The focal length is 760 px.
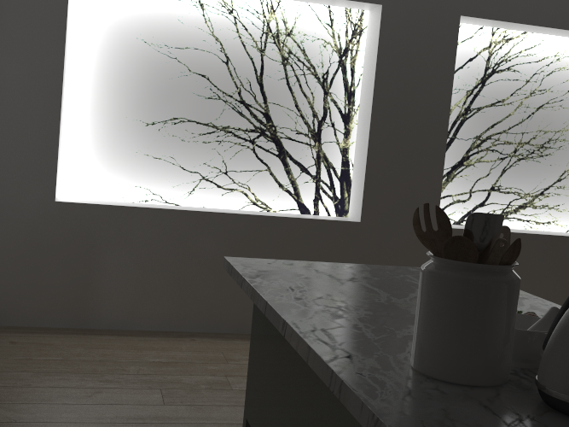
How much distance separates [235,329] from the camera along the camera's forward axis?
4358 millimetres

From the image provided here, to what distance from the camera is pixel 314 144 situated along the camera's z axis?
4.77m

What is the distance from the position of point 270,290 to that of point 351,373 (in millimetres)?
681

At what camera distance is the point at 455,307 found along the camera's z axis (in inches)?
50.7

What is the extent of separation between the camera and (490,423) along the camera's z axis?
1.12 meters

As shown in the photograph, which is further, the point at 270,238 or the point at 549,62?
the point at 549,62

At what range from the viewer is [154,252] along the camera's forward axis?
4.20 metres

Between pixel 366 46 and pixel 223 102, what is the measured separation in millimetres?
926

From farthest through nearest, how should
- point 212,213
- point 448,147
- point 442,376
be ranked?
point 448,147, point 212,213, point 442,376

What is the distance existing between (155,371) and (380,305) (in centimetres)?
188

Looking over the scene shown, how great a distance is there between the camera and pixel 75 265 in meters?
4.11

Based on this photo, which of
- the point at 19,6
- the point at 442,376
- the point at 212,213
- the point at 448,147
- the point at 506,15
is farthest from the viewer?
the point at 448,147

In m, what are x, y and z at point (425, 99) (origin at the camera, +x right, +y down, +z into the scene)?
(0.83, -0.67, 4.48)

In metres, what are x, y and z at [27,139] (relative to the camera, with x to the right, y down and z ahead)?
(-1.36, -0.39, 3.97)

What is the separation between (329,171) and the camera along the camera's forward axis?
15.8 ft

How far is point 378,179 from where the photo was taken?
176 inches

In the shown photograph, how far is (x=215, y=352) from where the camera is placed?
3.92 m

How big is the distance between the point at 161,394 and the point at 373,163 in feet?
6.36

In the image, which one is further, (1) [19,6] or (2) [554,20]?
(2) [554,20]

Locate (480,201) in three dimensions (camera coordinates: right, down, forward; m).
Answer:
(1.31, -0.08, 5.09)

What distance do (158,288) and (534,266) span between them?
2.34 m

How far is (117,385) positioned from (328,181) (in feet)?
6.81
